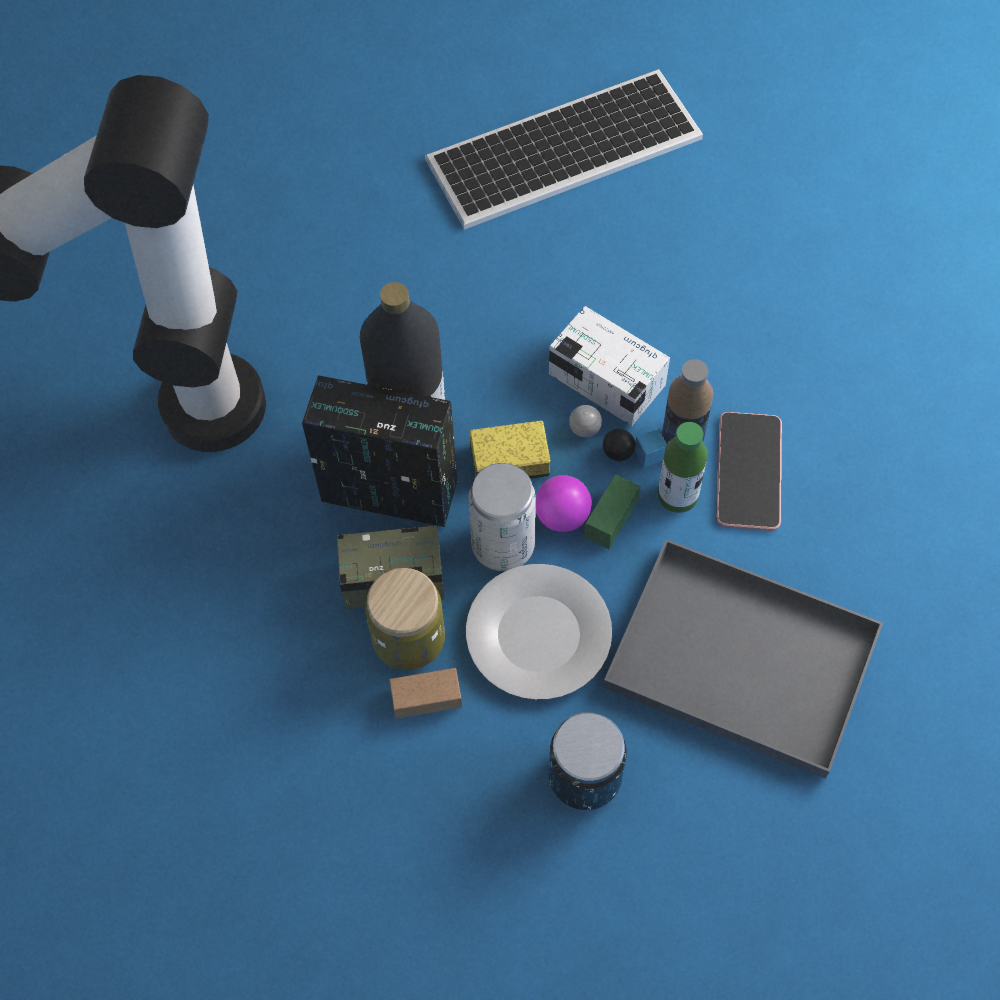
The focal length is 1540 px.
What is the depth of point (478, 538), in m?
1.768
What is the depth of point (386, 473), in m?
1.762
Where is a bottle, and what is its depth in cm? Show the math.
Location: (683, 469)
Edge pixels: (663, 463), (703, 471)
Apparent size = sqrt((703 - 663)^2 + (471 - 463)^2) = 41 px
Physical size ≈ 4.7 cm
Depth = focal length * physical size / apparent size = 1540 * 4.7 / 41 = 176.5 cm
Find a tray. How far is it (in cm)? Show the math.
Location: (744, 657)
Edge pixels: (634, 612), (854, 700)
Apparent size = sqrt((854 - 634)^2 + (700 - 612)^2) = 237 px
Physical size ≈ 26.7 cm
Depth = focal length * physical size / apparent size = 1540 * 26.7 / 237 = 173.5 cm
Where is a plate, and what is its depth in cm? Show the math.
Location: (539, 631)
Edge pixels: (466, 631), (611, 631)
Apparent size = 611 - 466 = 145 px
Physical size ≈ 16.6 cm
Depth = focal length * physical size / apparent size = 1540 * 16.6 / 145 = 176.3 cm
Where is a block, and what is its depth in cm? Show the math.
Location: (612, 511)
Edge pixels: (594, 541), (630, 481)
Apparent size = sqrt((630 - 594)^2 + (541 - 481)^2) = 70 px
Physical size ≈ 8.4 cm
Depth = focal length * physical size / apparent size = 1540 * 8.4 / 70 = 184.8 cm
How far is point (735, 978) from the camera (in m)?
1.607
